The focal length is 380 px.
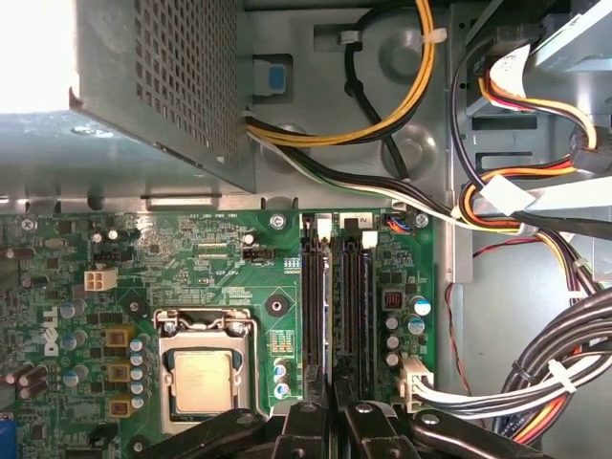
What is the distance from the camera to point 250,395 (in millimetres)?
193

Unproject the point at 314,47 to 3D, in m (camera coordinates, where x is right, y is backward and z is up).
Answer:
(0.005, -0.202, 0.101)

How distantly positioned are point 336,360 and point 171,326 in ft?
0.280

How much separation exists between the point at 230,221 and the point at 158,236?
1.54 inches

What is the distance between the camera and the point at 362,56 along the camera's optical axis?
201 mm

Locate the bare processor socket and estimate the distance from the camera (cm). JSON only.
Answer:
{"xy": [204, 378], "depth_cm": 19.2}

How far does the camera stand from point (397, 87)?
0.201 meters

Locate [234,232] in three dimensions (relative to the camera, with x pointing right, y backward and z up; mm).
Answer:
(-36, -196, 1)

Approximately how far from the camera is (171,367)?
19.3 centimetres

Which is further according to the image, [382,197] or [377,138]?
[382,197]

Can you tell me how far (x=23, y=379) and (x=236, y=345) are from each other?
109 mm

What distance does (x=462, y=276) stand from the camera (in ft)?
0.643

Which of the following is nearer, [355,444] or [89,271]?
[355,444]

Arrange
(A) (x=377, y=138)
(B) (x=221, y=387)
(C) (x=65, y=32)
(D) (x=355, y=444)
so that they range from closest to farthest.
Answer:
(C) (x=65, y=32), (D) (x=355, y=444), (A) (x=377, y=138), (B) (x=221, y=387)

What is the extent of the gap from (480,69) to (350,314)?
119 millimetres

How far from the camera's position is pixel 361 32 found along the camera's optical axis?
0.648 feet

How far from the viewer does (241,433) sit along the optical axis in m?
0.097

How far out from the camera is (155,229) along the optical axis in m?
0.197
